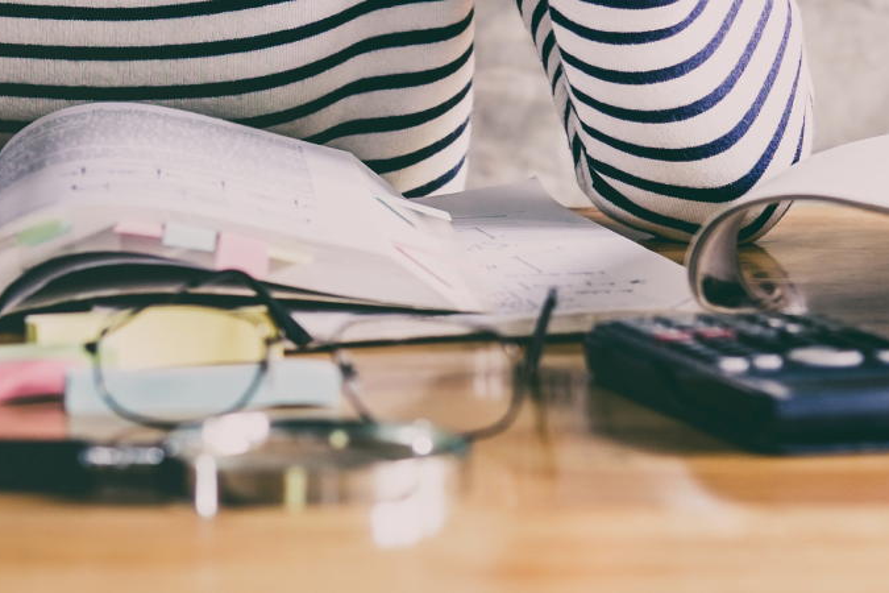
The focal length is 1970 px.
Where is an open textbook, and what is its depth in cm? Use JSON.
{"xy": [40, 239], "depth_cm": 65.7}
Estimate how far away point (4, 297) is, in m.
0.669
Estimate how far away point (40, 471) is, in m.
0.479
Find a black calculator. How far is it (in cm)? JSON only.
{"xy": [809, 384], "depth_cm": 51.9}
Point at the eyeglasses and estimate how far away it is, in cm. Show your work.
Position in the image: (273, 380)
Edges: (83, 348), (539, 364)
Size in the image = sqrt((539 - 83)**2 + (364 - 348)**2) = 456 px
True size ~ 13.8 cm
Distance from the camera = focal length * true size / size in the image = 1970 * 13.8 / 456 = 59.6 cm
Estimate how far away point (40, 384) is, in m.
0.572
